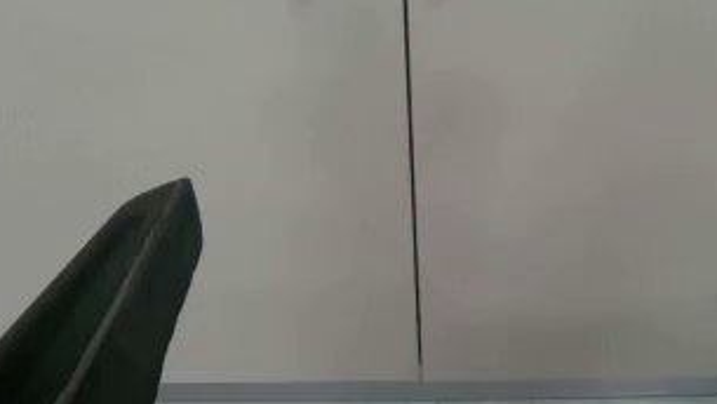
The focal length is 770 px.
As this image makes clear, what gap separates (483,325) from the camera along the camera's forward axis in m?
0.683

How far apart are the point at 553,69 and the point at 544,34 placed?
0.091 feet

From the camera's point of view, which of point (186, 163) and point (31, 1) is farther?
point (186, 163)

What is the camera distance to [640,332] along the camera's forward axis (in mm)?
680

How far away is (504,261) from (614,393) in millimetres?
303

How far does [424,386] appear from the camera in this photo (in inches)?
32.73

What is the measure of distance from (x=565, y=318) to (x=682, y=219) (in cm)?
14.5

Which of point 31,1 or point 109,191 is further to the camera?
point 109,191

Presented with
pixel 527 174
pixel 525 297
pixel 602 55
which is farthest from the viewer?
pixel 525 297

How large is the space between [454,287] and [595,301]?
12.6 cm

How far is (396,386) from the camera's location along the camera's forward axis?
83.2cm

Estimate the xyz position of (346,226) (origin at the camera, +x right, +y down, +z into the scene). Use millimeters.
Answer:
(-9, 20, 609)

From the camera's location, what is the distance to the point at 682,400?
820 mm

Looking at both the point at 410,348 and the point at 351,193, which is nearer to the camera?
the point at 351,193

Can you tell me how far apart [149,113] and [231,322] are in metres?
0.231

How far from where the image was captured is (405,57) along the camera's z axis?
0.503 meters

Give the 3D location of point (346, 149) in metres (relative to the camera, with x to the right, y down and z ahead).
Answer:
(-0.008, -0.038, 0.557)

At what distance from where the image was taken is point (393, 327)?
692 mm

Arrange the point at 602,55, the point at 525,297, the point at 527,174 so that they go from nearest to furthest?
the point at 602,55, the point at 527,174, the point at 525,297

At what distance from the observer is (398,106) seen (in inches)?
20.84

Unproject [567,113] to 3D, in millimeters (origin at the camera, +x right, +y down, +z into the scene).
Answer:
(144, -61, 524)

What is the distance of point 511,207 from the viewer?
58.6 cm

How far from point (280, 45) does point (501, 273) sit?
268 millimetres
